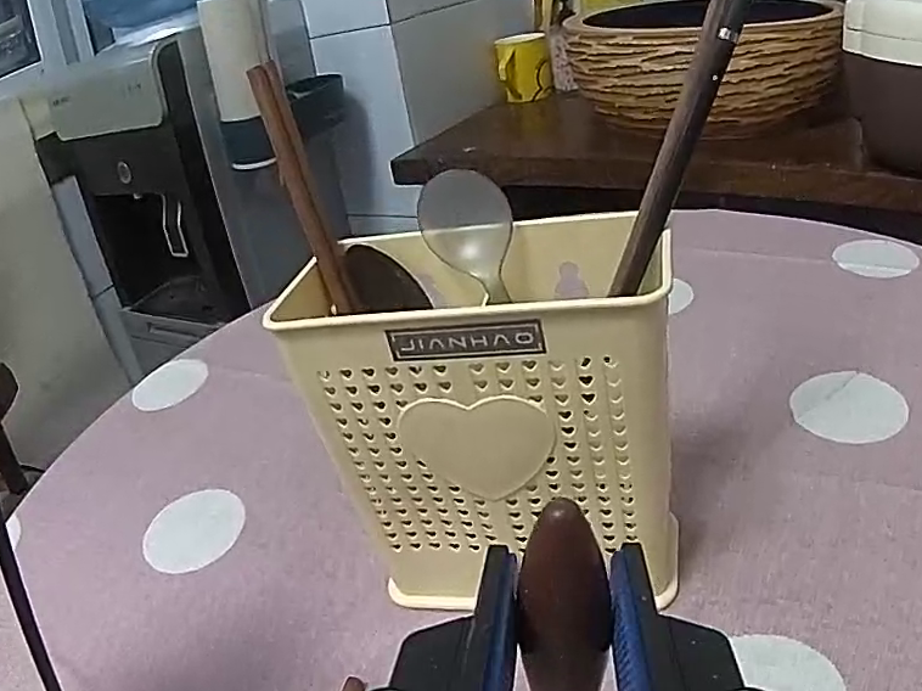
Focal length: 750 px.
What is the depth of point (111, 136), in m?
0.86
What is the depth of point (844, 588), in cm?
30.2
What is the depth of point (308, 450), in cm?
44.1
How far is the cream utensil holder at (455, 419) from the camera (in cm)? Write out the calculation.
True size: about 13.0 cm
Edges: (311, 417), (668, 408)
Size in the image = sqrt((668 - 311)^2 + (417 - 408)^2) = 357 px
Distance = focal length * true size / size in the image = 750 * 13.0 / 357 = 27.3 cm
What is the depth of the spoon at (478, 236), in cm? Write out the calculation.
True size: about 3.3 cm
Edges: (423, 236), (511, 236)
Size in the image = 511 - 423 = 88 px
Distance = focal length * true size / size in the image = 750 * 3.3 / 88 = 28.1 cm
